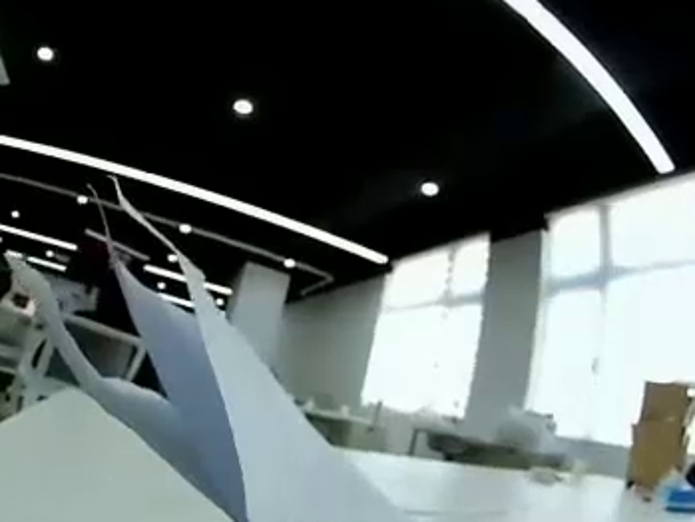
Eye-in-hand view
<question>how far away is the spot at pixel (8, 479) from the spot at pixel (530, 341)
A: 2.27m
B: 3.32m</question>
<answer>B</answer>
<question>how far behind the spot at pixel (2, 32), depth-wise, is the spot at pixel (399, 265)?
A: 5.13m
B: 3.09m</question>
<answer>B</answer>
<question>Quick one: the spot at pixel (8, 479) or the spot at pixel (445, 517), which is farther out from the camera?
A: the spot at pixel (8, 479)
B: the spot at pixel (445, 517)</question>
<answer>B</answer>
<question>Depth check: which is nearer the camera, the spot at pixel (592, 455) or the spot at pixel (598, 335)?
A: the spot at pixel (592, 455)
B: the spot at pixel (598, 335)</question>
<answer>A</answer>
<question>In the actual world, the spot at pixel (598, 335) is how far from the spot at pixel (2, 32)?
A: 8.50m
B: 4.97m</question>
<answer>B</answer>
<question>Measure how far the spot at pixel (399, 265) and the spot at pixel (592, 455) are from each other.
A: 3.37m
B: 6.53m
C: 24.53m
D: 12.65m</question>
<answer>A</answer>
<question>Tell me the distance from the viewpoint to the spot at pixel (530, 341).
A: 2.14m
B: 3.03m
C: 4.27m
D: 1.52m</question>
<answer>B</answer>
